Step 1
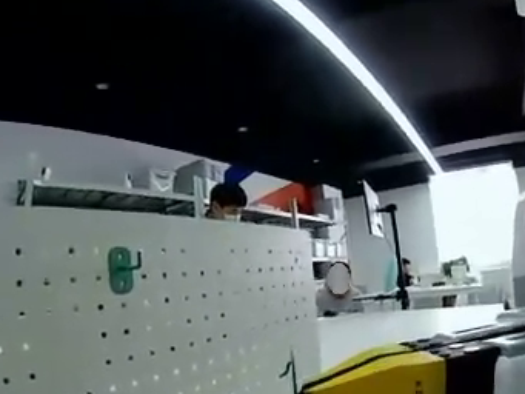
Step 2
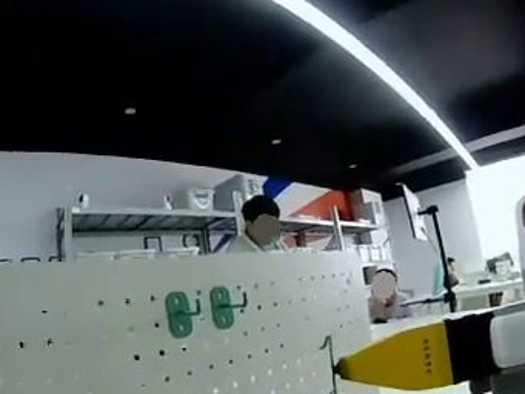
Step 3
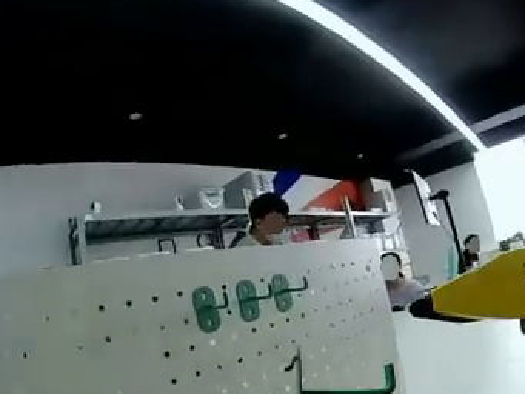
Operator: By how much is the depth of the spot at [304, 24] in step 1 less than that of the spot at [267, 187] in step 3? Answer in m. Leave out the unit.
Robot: 1.66
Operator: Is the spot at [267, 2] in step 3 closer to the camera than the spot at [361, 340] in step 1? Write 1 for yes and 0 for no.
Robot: 0
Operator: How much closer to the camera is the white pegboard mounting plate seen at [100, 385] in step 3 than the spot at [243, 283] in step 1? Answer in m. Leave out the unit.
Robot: 0.20
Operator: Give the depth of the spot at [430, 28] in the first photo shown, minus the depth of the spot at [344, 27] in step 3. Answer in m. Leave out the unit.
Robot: 0.39
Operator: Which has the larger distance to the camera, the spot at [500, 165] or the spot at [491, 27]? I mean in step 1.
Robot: spot at [500, 165]
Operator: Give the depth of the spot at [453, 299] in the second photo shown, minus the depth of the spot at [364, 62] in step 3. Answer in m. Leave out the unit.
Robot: -0.85
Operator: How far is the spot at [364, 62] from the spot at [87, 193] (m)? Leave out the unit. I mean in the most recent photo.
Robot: 2.72
